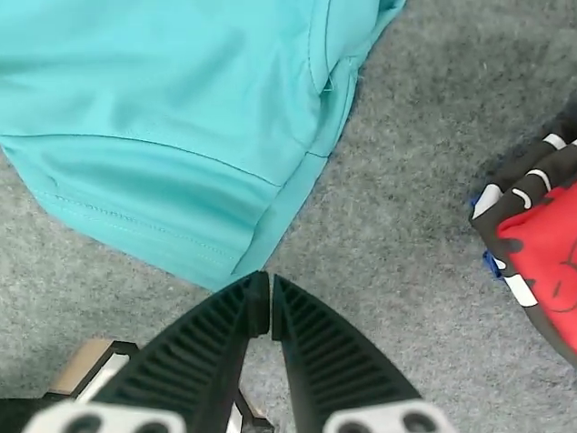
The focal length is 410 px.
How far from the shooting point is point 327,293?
0.805ft

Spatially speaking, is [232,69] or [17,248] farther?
[17,248]

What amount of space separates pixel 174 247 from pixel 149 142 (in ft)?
0.199

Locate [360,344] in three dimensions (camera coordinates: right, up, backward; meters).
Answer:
(0.017, -0.031, -0.098)

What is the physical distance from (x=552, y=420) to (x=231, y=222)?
0.885ft

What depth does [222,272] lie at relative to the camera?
0.242m

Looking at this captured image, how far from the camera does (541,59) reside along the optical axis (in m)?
0.198

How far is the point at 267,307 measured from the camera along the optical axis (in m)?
0.125

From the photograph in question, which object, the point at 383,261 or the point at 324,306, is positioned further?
the point at 383,261

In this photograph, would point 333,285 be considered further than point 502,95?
Yes

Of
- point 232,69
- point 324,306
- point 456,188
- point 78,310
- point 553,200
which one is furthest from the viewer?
point 78,310

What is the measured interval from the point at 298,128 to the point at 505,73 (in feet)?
0.346

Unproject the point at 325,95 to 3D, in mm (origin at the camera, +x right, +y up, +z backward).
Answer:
(19, 61, -205)

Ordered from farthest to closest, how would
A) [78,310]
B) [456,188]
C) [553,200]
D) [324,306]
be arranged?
[78,310] → [456,188] → [553,200] → [324,306]

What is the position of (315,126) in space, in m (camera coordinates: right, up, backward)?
(0.014, 0.046, -0.211)

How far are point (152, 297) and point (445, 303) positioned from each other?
17.9cm

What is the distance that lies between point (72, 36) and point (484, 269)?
0.253 metres

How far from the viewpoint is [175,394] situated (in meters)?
0.083

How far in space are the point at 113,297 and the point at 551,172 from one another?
0.246 meters

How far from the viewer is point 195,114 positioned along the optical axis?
210mm

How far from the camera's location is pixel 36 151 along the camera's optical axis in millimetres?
216

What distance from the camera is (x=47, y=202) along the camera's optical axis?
0.227 metres

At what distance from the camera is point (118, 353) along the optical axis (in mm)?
262
